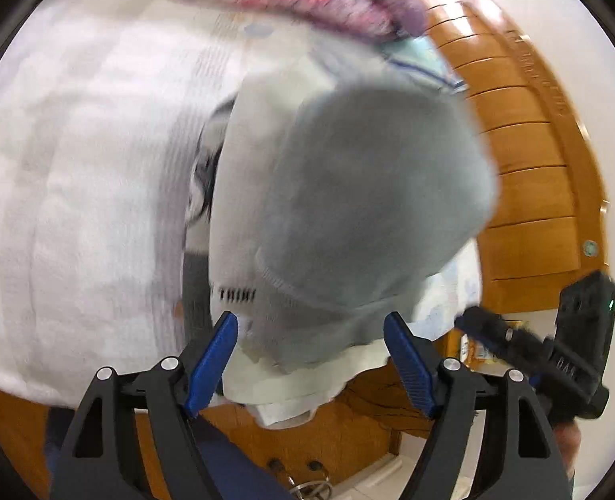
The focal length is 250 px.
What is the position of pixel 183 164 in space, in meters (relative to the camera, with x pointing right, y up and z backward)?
(-0.147, 0.102, -0.250)

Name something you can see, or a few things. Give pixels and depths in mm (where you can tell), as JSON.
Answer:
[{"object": "folded grey sweater", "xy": [370, 193], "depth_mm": 103}, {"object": "white bedspread", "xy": [91, 174]}, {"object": "pink quilt", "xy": [331, 10]}, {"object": "wooden bed board", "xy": [529, 174]}, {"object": "white folded garment", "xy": [246, 233]}]

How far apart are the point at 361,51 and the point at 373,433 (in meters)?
1.71

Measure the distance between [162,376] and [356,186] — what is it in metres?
0.11

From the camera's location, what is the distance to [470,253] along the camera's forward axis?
2.126ft

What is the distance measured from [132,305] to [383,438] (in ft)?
5.12

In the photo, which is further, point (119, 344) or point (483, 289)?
point (483, 289)

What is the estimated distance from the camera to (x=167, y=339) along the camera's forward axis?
22.1 cm

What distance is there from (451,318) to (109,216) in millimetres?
744

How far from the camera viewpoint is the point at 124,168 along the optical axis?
0.21 m

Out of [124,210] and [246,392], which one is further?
[124,210]

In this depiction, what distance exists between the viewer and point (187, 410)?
5.5cm

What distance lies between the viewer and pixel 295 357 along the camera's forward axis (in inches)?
6.70

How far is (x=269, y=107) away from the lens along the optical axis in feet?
0.49

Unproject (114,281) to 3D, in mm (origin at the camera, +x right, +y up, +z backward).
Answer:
(-203, -32, -196)

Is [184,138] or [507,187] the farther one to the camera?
[507,187]

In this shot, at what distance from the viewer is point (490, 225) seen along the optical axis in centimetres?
63.4

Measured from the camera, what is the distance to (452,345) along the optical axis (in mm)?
572
